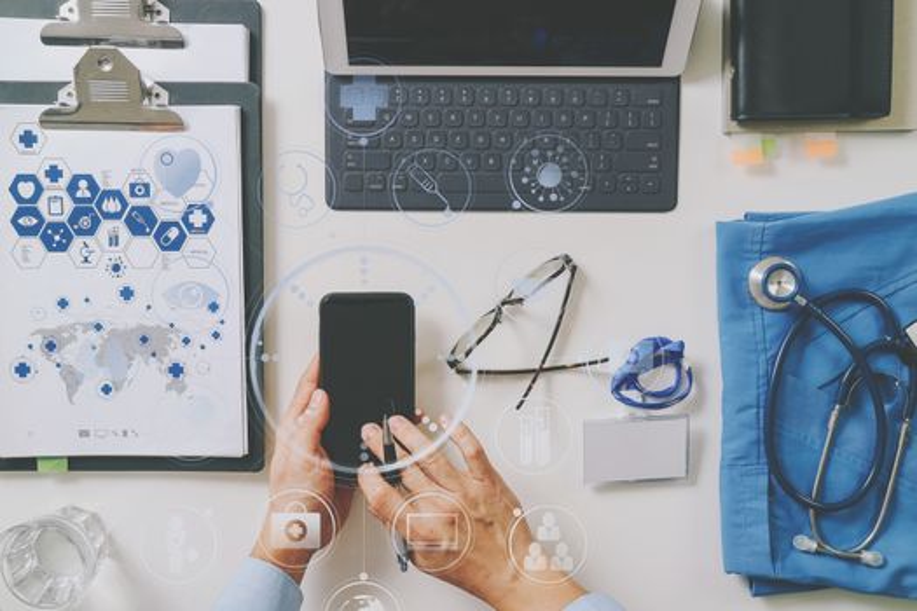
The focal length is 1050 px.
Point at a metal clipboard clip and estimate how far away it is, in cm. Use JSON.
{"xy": [110, 98], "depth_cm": 87.7}
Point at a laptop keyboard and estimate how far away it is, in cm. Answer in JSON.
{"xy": [502, 142], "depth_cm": 90.2}
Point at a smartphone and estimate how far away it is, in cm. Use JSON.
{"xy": [365, 367], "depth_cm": 88.1}
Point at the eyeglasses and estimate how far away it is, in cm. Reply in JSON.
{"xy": [521, 301], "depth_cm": 90.8}
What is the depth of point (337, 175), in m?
0.898
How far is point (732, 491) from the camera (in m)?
0.898
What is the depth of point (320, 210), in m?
0.902
